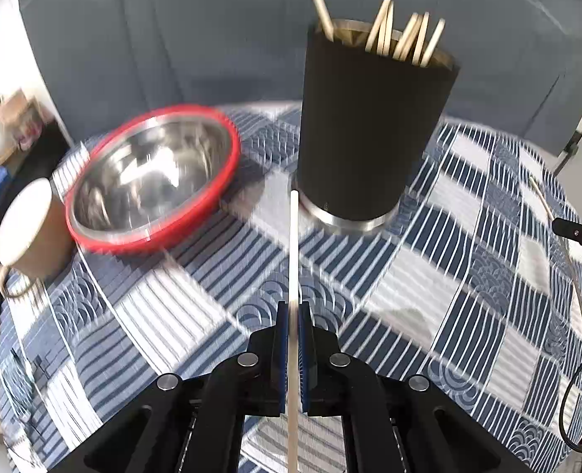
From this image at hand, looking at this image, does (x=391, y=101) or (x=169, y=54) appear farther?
(x=169, y=54)

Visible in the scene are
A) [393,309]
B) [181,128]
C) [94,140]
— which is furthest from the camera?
[94,140]

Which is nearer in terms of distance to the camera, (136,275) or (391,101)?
(391,101)

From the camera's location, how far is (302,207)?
0.247 m

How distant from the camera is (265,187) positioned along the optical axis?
0.849ft

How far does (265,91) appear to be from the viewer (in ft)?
1.065

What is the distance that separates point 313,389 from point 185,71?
1.226ft

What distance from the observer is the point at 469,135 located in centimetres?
35.4

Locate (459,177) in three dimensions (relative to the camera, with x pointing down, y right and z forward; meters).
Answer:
(-0.083, 0.233, 0.293)

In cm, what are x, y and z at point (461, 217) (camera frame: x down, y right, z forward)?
(-2.4, 20.0, 25.4)

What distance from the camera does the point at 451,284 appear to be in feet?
0.687

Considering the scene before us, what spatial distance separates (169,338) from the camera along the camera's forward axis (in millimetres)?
176

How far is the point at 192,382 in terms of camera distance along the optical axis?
6.9 centimetres

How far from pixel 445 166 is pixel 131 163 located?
396 millimetres

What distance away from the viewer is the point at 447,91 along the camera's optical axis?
0.122m

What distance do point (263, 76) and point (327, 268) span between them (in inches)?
10.71

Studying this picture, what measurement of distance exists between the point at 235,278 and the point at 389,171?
148 millimetres

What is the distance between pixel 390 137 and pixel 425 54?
0.085 metres

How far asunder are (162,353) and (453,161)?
420 millimetres

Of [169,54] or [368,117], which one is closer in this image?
[368,117]

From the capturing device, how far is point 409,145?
0.510 ft

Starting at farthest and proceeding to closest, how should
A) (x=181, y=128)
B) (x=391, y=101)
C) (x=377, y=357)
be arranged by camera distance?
(x=181, y=128) > (x=377, y=357) > (x=391, y=101)

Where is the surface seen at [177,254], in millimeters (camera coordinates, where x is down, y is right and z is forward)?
(15, -103, 216)
